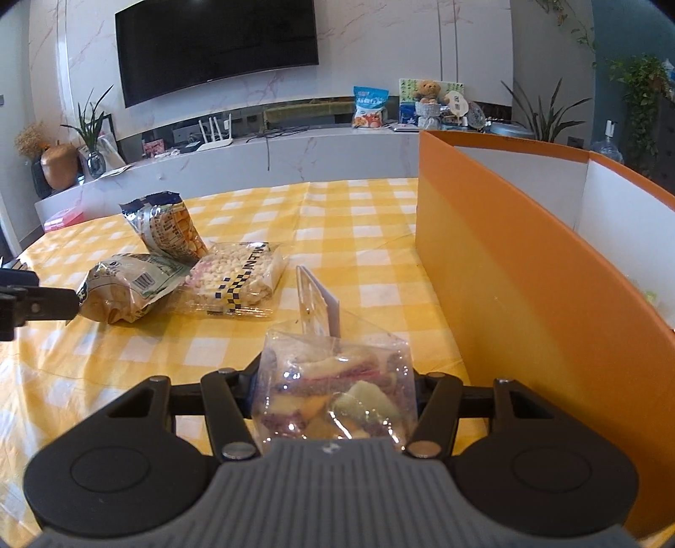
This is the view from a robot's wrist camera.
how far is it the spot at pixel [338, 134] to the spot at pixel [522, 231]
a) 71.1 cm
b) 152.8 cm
b)
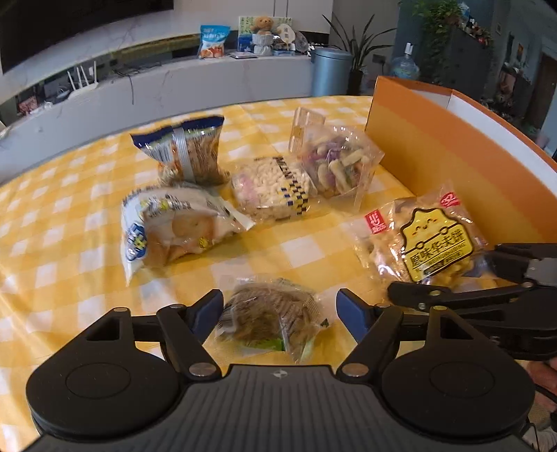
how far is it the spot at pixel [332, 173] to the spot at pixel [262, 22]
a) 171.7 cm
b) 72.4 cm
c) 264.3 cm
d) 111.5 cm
a)
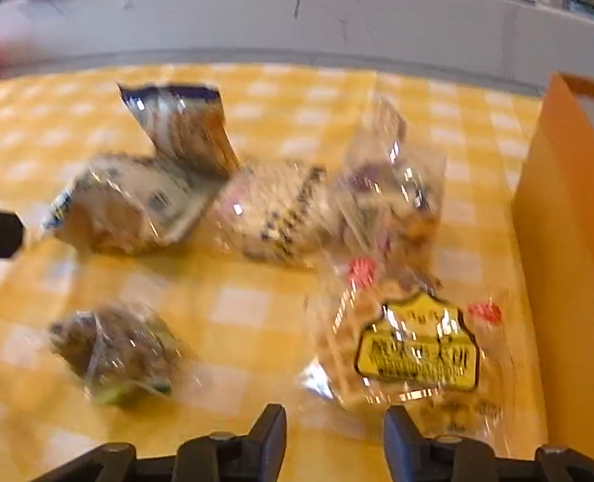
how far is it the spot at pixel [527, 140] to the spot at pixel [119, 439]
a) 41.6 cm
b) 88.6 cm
a)
